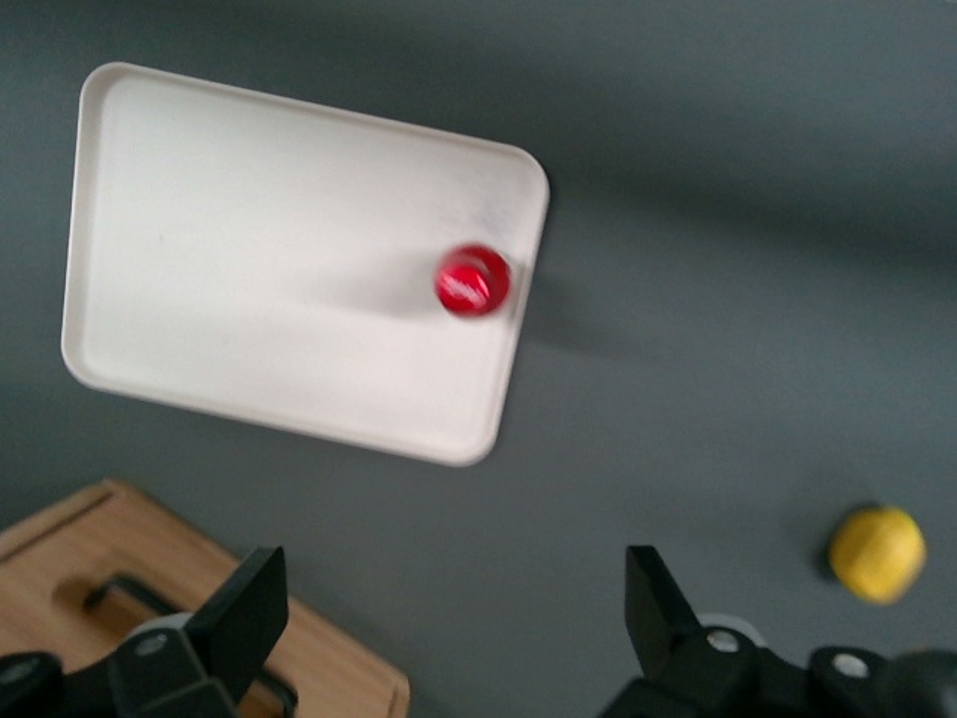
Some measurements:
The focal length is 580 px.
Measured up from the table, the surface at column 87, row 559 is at 0.092 m.
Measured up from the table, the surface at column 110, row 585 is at 0.119 m.
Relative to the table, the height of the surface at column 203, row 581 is 0.048 m.
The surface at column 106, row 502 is 0.031 m above the table.
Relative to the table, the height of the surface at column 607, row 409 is 0.000 m.
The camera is 0.488 m above the table.
